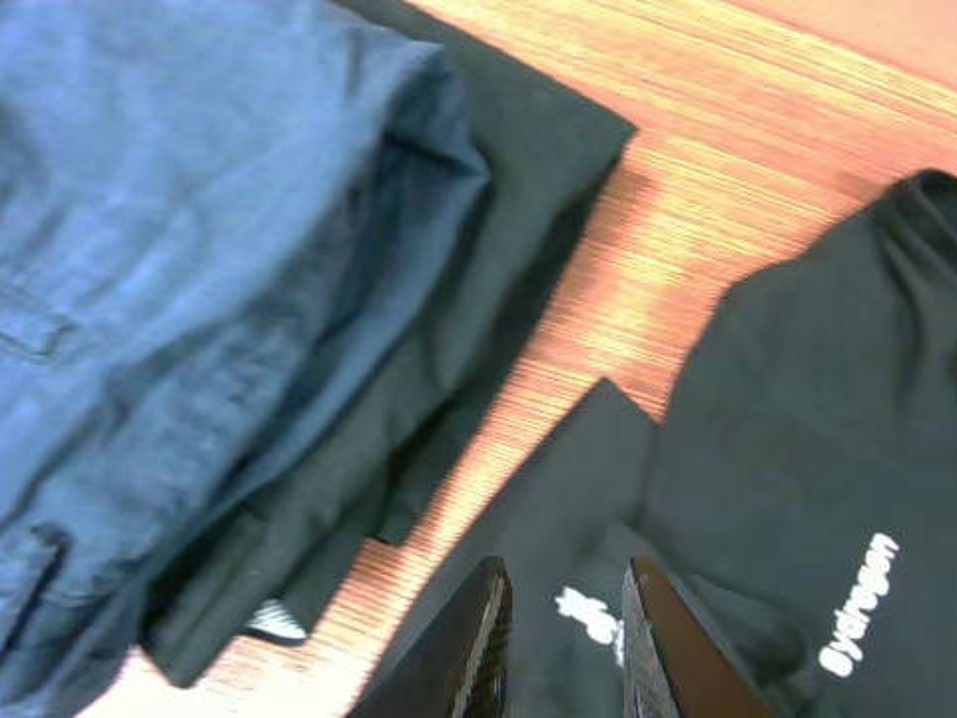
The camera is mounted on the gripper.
Q: Does steering the gripper right carry it toward the blue garment at (x=210, y=176)? Write 1 for yes and 0 for no.
A: 0
Q: Gripper fingertips to the black fabric at (x=353, y=497), straight line: at most 0.1 metres? Write 1 for yes and 0 for no.
A: 0
Q: With the blue garment at (x=210, y=176) as the fixed target, is the black fabric at (x=353, y=497) moved down or up in the image?
A: up
